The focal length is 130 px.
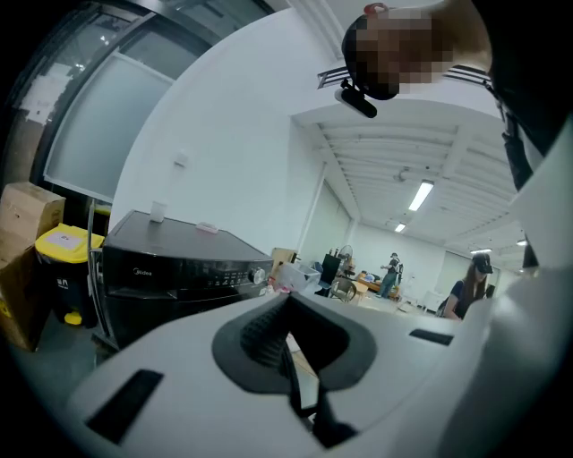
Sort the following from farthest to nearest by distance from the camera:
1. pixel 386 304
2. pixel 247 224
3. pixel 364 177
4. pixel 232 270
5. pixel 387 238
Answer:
pixel 387 238, pixel 386 304, pixel 364 177, pixel 247 224, pixel 232 270

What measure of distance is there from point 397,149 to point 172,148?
2465mm

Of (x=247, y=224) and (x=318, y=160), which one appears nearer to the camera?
(x=247, y=224)

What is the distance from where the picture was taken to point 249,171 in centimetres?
119.8

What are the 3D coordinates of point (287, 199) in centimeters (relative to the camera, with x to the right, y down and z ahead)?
(-0.1, -37.4, 173.1)

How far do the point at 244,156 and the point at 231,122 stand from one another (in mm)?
327

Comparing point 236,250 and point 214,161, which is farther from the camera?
point 214,161

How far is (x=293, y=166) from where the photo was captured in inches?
64.43

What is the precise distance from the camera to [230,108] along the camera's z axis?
85.6 cm

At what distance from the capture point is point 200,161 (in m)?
0.852

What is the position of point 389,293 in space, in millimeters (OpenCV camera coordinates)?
(3615, 2324, 3850)

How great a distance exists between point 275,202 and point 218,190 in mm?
687

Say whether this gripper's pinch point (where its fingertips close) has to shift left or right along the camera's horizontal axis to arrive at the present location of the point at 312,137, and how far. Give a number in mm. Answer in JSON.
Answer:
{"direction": "right", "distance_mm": 333}

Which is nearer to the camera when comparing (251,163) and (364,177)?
(251,163)

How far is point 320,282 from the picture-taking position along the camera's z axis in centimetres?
270.5

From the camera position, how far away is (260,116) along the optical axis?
1083mm

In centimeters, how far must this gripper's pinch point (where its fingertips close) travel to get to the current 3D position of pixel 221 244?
49.8

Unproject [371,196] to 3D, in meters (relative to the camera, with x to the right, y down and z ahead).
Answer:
(2.177, -0.847, 3.168)

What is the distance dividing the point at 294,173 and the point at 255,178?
24.34 inches

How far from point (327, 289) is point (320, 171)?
221.6 cm

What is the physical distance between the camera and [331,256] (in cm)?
286.1

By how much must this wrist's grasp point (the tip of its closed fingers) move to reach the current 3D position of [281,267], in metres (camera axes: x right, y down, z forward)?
(-0.098, 0.506, 1.759)

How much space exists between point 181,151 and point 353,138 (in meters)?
2.040

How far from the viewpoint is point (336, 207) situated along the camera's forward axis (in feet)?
11.481

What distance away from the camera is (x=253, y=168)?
48.20 inches

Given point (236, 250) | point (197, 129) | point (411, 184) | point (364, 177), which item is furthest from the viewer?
point (364, 177)

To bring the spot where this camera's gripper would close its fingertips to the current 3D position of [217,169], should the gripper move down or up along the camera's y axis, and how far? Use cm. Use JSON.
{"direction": "up", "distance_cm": 53.2}
